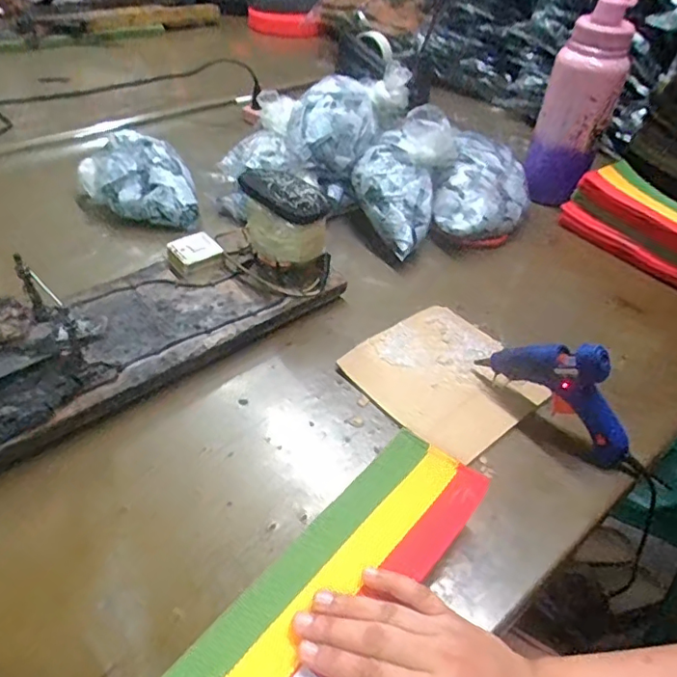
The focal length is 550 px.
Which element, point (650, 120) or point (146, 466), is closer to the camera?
point (146, 466)

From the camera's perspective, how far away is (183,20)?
5.133 feet

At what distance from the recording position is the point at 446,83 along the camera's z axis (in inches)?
47.06

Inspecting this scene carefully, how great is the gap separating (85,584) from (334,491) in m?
0.185

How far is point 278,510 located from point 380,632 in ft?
0.435

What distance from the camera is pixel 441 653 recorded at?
312 mm

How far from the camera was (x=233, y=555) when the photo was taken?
15.72 inches

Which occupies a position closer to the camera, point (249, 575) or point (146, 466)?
point (249, 575)

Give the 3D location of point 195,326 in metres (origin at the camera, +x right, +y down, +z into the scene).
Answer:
(-0.139, -0.012, 0.535)

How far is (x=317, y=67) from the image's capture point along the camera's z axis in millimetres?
1314

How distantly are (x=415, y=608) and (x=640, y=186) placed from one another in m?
0.660

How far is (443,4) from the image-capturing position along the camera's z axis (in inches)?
43.66

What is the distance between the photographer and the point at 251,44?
159.8 cm

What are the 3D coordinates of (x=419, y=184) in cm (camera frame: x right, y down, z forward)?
(10.3, -19.5, 69.5)

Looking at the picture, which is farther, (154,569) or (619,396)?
(619,396)

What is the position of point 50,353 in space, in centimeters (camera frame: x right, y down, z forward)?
(-23.6, 1.2, 45.1)

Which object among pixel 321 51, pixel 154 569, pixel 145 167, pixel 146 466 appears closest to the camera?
pixel 154 569

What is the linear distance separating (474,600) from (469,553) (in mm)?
33

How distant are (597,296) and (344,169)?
361mm

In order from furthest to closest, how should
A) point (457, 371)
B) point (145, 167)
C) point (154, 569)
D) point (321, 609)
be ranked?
point (145, 167) > point (457, 371) > point (154, 569) > point (321, 609)

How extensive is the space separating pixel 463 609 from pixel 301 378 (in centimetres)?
24.1

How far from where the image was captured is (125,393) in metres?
0.468

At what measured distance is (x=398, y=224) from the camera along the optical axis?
66.5cm
